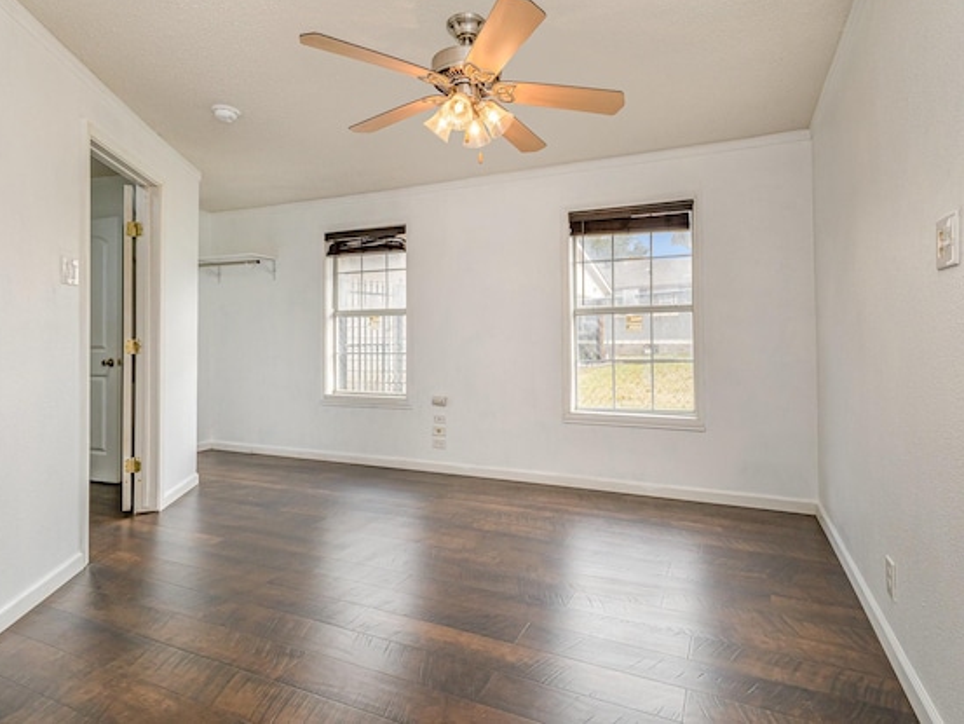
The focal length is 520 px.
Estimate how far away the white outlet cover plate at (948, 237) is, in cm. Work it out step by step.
Edges: (947, 214), (948, 268)
Actual size ≈ 14.2 cm
Size in the image = √((948 − 947)² + (268 − 214)²) = 54 px
Depth = focal length × actual size ÷ size in the image = 520 × 14.2 ÷ 54 = 136.7 cm
